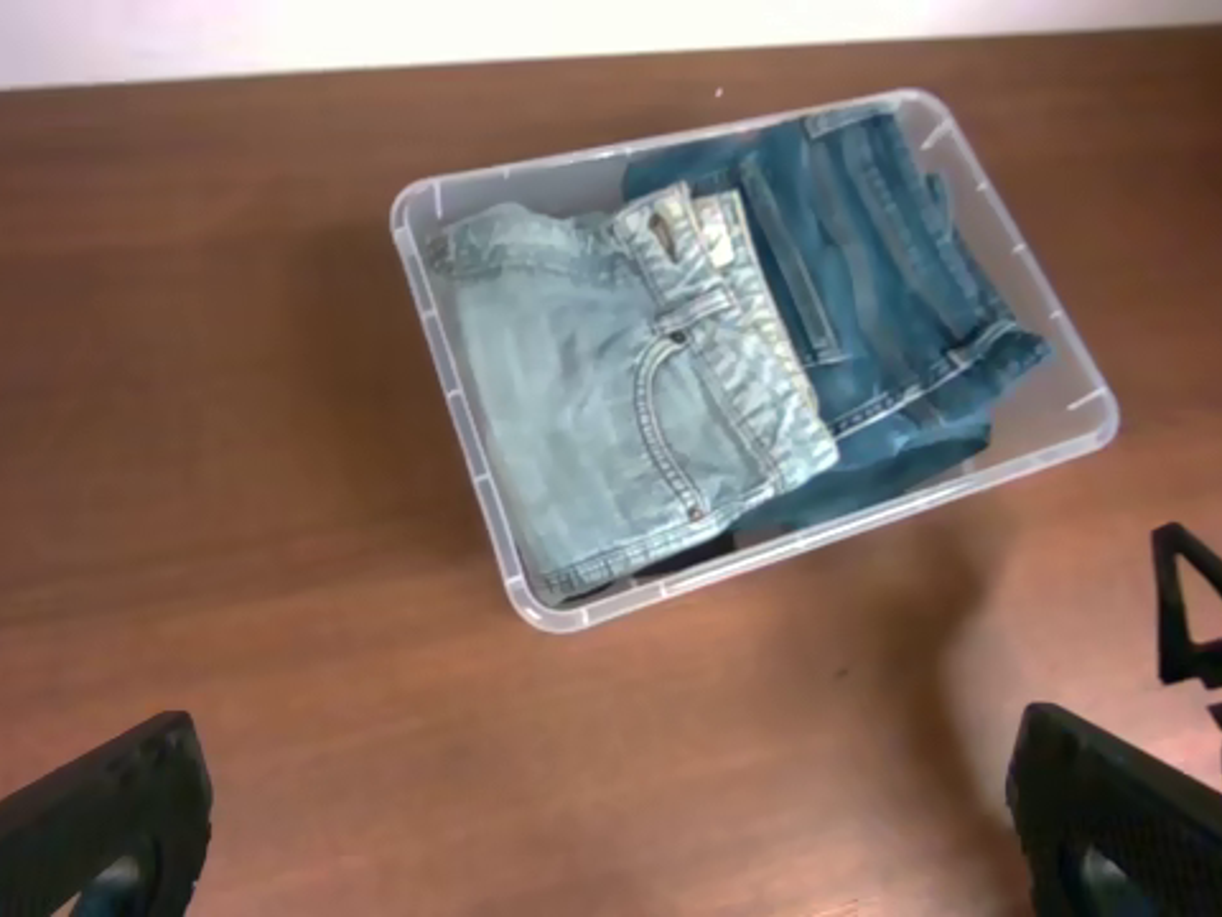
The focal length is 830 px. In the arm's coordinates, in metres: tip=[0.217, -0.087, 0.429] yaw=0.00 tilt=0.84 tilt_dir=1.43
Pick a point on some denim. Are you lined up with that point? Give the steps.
Denim: at (645, 403)
Spot straight below the gripper: (498, 775)
Offset right in the picture ≈ 0.068 m
Offset up in the picture ≈ 0.199 m
Picture right, in the arm's axes = (cos(yaw), sin(yaw)) = (cos(0.00), sin(0.00)) = (1.000, 0.000)
Picture up, in the arm's axes = (-sin(yaw), cos(yaw)) = (0.000, 1.000)
Move = offset right × picture right + offset up × picture up = 0.068 × (1.000, 0.000) + 0.199 × (0.000, 1.000) = (0.068, 0.199) m
Goal = tip + move = (0.217, -0.087) + (0.068, 0.199) = (0.285, 0.112) m
Distance to move = √(0.068² + 0.199²) = 0.210 m
Lined up (within 0.02 m)? 0.210 ≥ 0.02, so no
